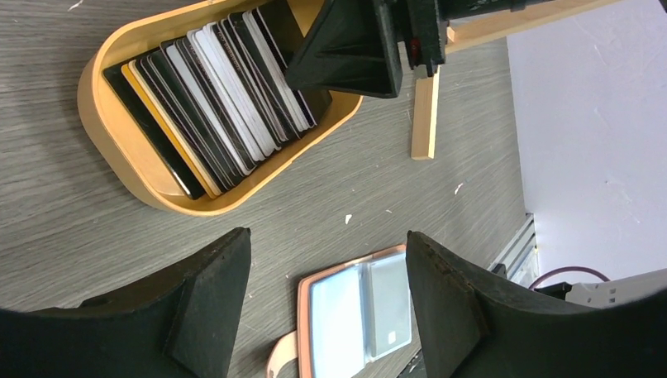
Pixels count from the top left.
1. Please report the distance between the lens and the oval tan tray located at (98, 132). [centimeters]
16.5
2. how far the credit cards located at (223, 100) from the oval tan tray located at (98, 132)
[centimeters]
7.3
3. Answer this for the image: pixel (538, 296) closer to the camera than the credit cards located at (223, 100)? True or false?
true
